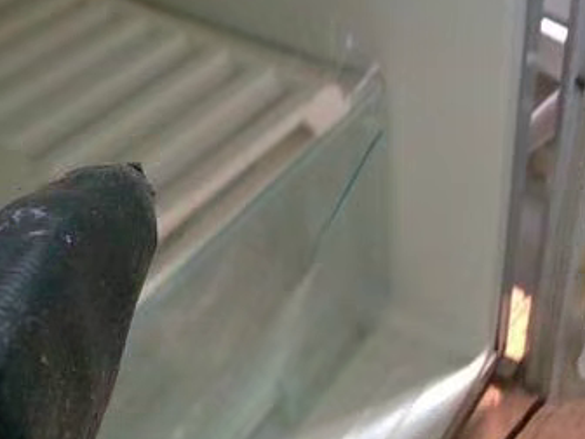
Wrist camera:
Seen from the camera, pixel (516, 370) lies at a depth of 0.526 metres.
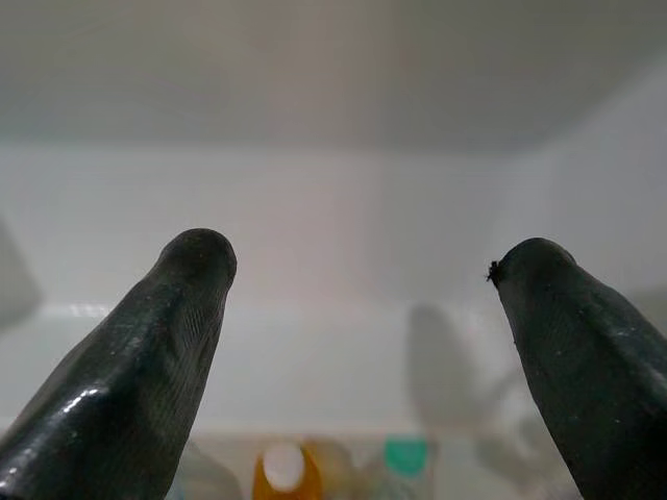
Seen from the camera, pixel (599, 450) lies at a depth of 0.065 metres.
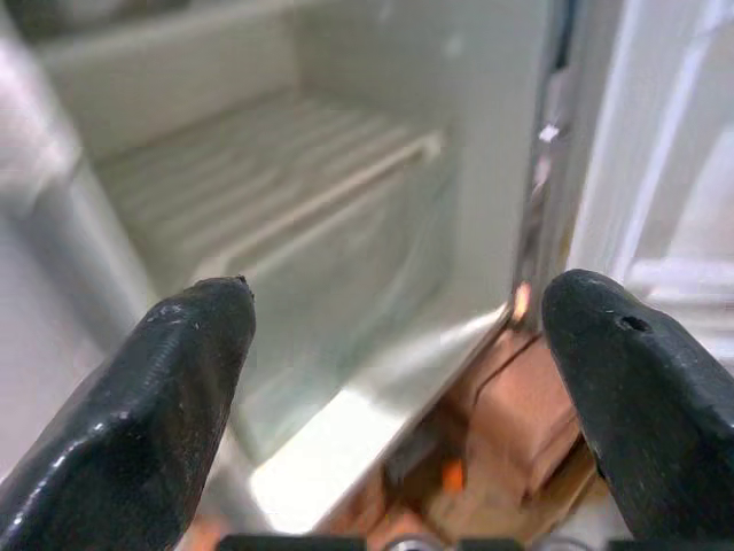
Seen from the camera, pixel (664, 442) lies at a depth of 0.065 metres.
